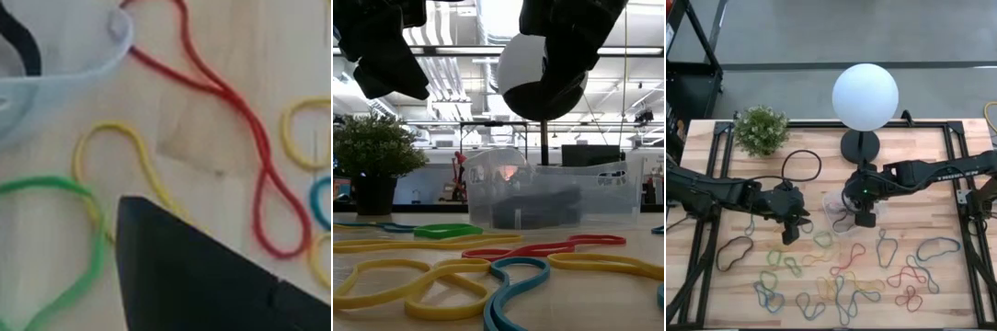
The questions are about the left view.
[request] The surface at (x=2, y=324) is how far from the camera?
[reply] approximately 24.1 cm
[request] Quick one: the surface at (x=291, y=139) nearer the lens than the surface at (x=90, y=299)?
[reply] no
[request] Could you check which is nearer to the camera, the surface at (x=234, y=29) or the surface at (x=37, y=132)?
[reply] the surface at (x=37, y=132)
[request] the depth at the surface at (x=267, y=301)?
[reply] approximately 7.6 cm
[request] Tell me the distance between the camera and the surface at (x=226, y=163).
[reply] approximately 30.9 cm
